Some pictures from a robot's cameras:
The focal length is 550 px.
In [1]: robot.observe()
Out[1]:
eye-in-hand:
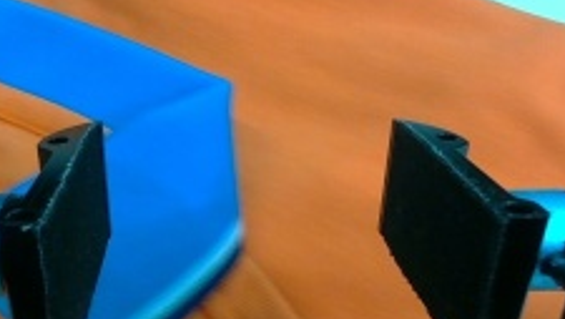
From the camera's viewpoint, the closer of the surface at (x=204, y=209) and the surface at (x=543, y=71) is the surface at (x=204, y=209).
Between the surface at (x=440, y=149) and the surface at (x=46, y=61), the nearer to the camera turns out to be the surface at (x=440, y=149).
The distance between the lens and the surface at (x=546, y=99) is 187 millimetres.
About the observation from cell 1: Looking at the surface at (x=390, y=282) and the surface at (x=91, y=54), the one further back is the surface at (x=91, y=54).
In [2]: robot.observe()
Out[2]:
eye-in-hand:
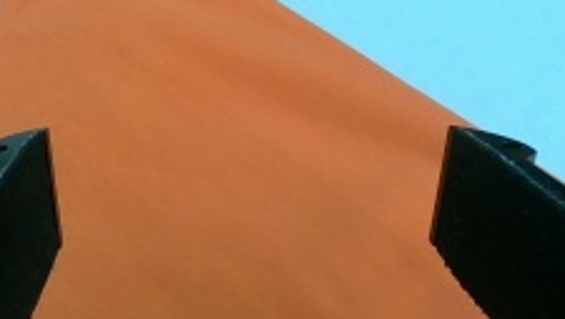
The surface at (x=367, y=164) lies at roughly 206 millimetres from the camera.
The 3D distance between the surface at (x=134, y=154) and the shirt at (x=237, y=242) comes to 56 millimetres.
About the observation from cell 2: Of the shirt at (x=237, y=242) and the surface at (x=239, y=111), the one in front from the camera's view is the shirt at (x=237, y=242).
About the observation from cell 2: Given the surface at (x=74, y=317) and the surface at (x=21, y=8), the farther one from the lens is the surface at (x=21, y=8).
